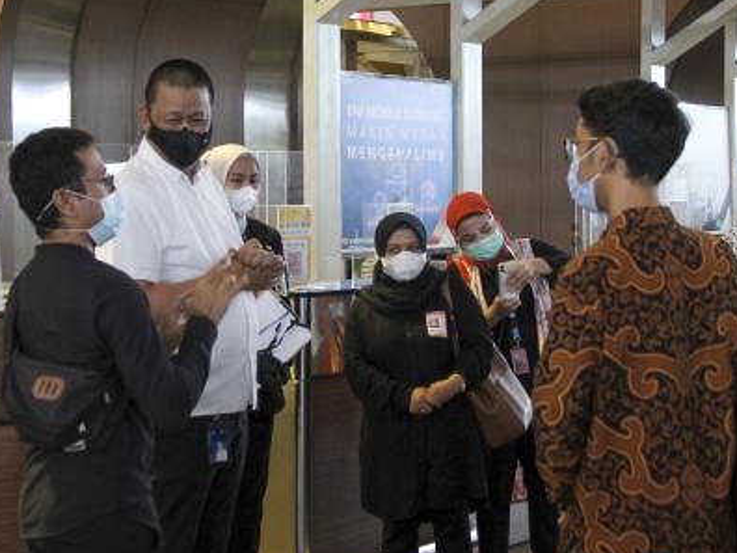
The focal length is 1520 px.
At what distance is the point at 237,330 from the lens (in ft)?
13.2

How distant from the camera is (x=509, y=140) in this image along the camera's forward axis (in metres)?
13.5

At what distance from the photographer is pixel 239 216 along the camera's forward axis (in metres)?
5.23

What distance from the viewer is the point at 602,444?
267cm

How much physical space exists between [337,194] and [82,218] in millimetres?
3906

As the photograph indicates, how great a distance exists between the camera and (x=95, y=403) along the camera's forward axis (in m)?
3.14

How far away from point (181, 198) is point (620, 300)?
157 centimetres

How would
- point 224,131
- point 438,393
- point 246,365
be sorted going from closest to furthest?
point 246,365
point 438,393
point 224,131

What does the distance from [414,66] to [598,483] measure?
55.7 feet

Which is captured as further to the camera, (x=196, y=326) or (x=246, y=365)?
(x=246, y=365)

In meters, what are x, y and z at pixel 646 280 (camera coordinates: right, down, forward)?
(0.48, 0.01, 2.66)

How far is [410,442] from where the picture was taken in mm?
5137

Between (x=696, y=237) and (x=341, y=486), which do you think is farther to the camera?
(x=341, y=486)

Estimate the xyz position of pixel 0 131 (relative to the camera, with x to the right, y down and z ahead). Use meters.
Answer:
(-2.16, -0.85, 8.85)

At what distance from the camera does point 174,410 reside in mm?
3185

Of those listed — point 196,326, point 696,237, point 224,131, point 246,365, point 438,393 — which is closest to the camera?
point 696,237

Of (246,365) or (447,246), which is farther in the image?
(447,246)

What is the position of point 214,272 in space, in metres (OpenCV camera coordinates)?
(-0.35, -0.01, 3.49)

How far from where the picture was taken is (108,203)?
3.34 meters

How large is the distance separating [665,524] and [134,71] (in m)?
7.25

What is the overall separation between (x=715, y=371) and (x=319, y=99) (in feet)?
14.7

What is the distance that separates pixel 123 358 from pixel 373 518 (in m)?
3.09

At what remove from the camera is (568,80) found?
521 inches
